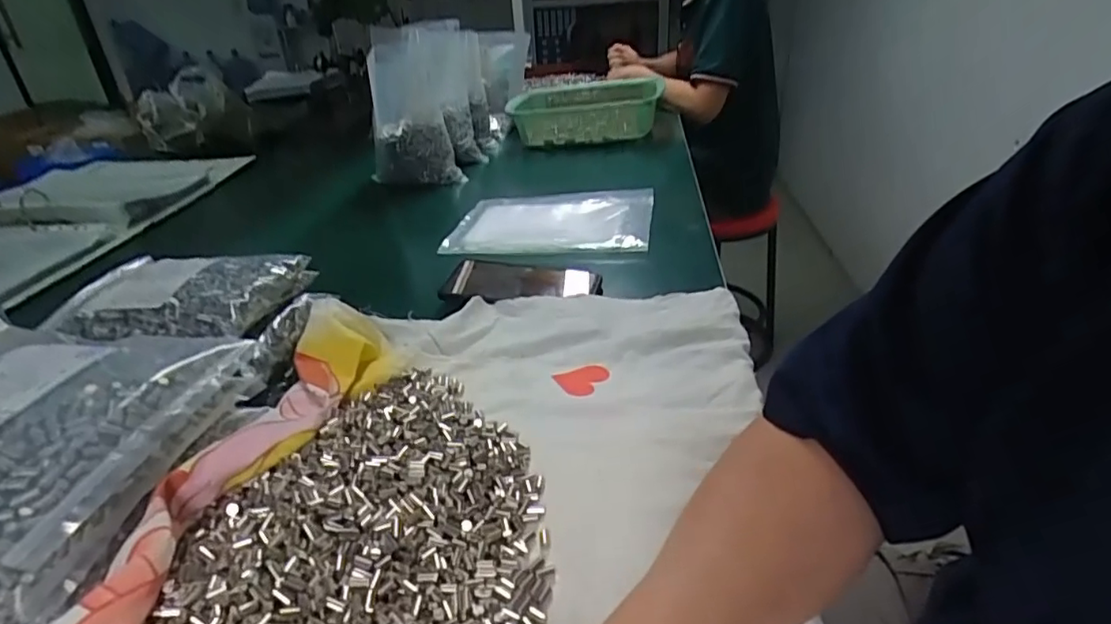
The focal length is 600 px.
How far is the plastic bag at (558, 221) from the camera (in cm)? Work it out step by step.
Edge pixels: (448, 234), (650, 231)
Physical size: about 26.9 cm
Apparent size = sqrt((650 - 448)^2 + (234 - 231)^2) = 202 px
Depth = focal length * physical size / apparent size = 600 * 26.9 / 202 = 79.9 cm
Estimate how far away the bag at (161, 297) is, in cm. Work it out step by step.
Edge pixels: (39, 328), (316, 273)
Physical size: about 23.8 cm
Apparent size = sqrt((316 - 39)^2 + (328 - 273)^2) = 282 px
Depth = focal length * physical size / apparent size = 600 * 23.8 / 282 = 50.6 cm
